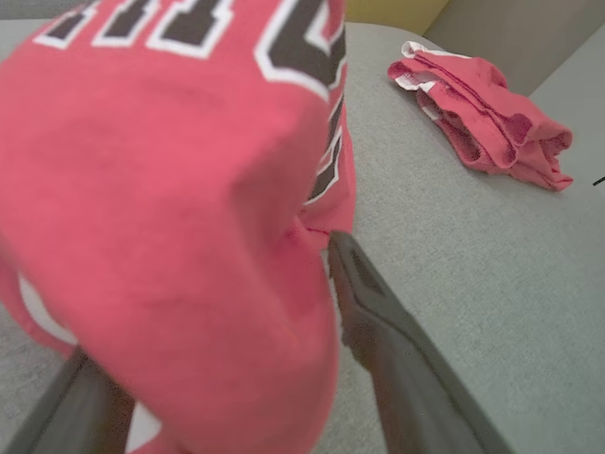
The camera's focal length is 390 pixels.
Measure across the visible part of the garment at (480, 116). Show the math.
Actual size ~ 20.7 cm
Edges: (402, 49), (565, 188)
Apparent size = sqrt((565 - 402)**2 + (188 - 49)**2) = 214 px
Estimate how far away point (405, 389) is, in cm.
6.3
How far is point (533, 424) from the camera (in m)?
0.21
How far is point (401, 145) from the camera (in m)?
0.31
